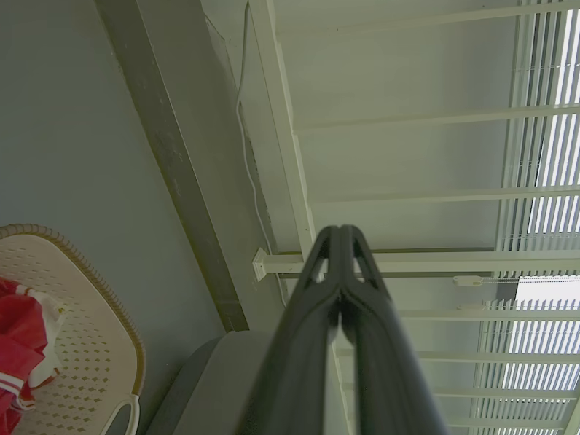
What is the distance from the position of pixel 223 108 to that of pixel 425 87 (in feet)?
1.680

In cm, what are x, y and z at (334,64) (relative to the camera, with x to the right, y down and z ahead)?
(11.6, -39.7, 91.1)

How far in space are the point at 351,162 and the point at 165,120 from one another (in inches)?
21.46

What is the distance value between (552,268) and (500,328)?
0.979ft

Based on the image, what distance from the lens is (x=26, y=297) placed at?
42.3cm

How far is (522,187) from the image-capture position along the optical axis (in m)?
0.771

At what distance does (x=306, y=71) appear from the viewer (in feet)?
3.067

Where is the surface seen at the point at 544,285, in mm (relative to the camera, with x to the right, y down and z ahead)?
(732, 198, 947)

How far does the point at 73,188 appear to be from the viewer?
1.823 feet

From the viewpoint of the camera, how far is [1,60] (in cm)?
45.8

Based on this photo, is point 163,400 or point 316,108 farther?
point 316,108

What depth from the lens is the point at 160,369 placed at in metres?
0.721

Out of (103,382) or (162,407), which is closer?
(103,382)

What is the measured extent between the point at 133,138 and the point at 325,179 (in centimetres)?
57.2

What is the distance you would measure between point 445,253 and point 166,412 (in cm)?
72.7

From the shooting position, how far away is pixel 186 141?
717 mm

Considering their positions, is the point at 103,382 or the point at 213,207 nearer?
the point at 103,382

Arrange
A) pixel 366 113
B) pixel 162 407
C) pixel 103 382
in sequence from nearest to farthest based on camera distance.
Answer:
pixel 103 382 → pixel 162 407 → pixel 366 113

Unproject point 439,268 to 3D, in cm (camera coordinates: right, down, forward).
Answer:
(39.2, 13.3, 89.8)

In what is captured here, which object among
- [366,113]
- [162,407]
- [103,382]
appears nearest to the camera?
[103,382]

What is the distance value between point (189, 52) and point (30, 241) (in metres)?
0.521

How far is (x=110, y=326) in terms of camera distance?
469 millimetres

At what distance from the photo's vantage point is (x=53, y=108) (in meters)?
0.527
